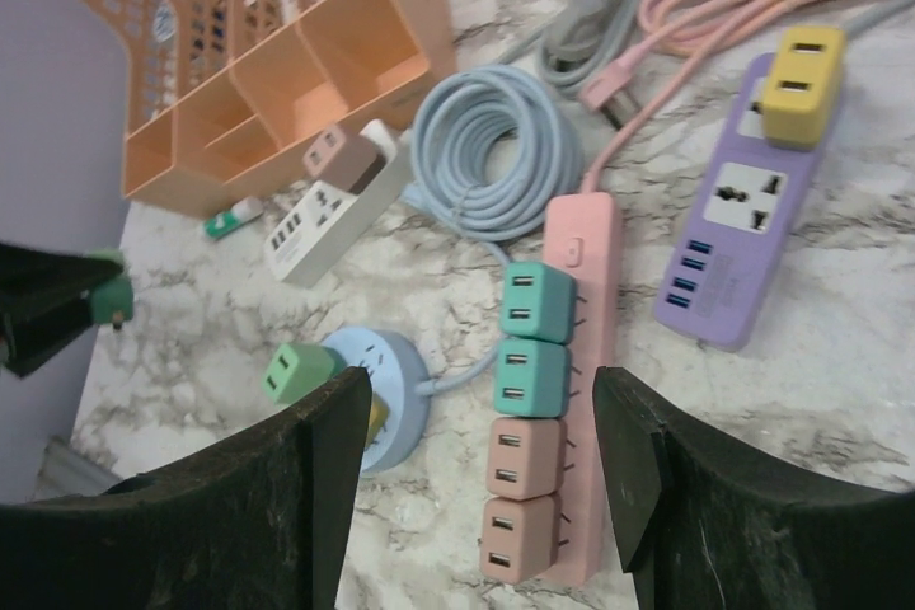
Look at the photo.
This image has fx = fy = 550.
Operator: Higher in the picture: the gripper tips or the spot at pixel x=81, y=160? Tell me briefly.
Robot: The spot at pixel x=81, y=160 is higher in the picture.
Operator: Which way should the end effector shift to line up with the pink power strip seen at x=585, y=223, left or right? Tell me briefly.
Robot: Confirmed: right.
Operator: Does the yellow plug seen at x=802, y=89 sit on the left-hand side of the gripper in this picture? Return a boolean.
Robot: False
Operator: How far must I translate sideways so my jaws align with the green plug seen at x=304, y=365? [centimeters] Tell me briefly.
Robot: Looks like 13.3 centimetres left.
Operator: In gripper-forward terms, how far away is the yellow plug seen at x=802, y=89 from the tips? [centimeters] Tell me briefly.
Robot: Something like 14.9 centimetres.
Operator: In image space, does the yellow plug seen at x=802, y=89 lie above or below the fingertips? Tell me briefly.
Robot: In the picture, the yellow plug seen at x=802, y=89 is above the fingertips.
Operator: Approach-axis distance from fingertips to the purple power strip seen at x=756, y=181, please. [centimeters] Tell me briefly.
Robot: Close to 15.2 centimetres.
